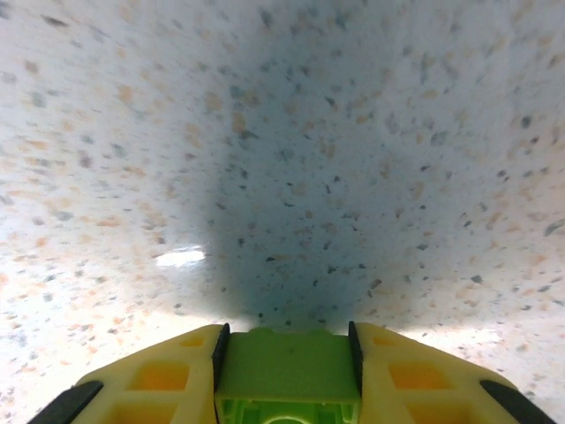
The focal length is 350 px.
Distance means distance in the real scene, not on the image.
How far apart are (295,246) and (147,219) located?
4.0 centimetres

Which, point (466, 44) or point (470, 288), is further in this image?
point (470, 288)

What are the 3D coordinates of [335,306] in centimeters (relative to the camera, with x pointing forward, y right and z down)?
(9.7, 1.5, 2.5)

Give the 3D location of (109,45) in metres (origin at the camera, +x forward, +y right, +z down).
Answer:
(0.074, -0.038, -0.037)

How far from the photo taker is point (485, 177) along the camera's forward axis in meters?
0.078

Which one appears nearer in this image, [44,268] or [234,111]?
[234,111]

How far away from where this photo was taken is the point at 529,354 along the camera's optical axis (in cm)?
9.8

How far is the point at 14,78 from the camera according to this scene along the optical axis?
78 mm

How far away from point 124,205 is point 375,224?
65 millimetres

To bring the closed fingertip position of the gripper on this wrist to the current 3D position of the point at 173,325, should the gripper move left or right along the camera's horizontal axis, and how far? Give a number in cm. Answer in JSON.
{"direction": "left", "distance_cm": 3.5}

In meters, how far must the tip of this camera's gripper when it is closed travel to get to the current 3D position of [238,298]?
0.019

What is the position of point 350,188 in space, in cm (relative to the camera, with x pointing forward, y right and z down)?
(8.2, 1.6, -0.6)

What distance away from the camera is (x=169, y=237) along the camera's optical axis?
0.304 feet

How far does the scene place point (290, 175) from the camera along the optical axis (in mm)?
82

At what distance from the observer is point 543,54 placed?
0.067 meters

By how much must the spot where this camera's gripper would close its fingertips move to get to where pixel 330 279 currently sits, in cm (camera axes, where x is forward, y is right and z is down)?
(0.1, 1.1, -1.7)

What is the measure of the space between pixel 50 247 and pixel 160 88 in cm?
5.8

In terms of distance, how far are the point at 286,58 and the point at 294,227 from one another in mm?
39

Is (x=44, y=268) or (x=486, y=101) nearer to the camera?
(x=486, y=101)

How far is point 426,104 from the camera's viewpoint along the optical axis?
0.073 meters

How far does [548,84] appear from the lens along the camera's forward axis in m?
0.069

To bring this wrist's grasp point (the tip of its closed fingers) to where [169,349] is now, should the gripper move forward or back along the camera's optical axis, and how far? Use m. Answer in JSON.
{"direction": "back", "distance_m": 0.018}

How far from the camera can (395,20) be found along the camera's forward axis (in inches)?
2.63

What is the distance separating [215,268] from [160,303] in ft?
0.074

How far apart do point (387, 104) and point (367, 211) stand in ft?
0.083
